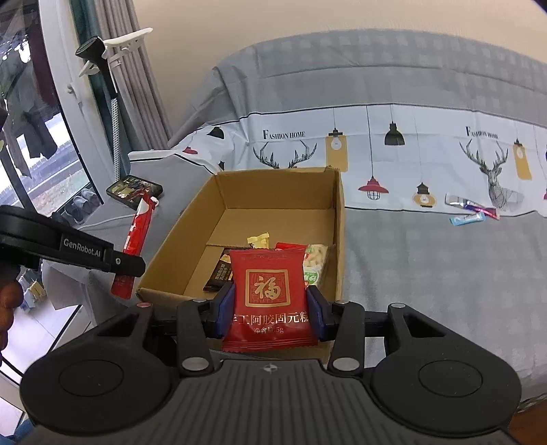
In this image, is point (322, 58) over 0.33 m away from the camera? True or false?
True.
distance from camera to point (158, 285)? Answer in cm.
37.6 cm.
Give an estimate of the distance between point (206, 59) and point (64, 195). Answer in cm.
234.4 cm.
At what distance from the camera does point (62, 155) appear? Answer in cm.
227.9 cm.
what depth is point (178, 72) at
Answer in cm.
93.3 cm.
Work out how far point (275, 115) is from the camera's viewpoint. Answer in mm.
722 mm.
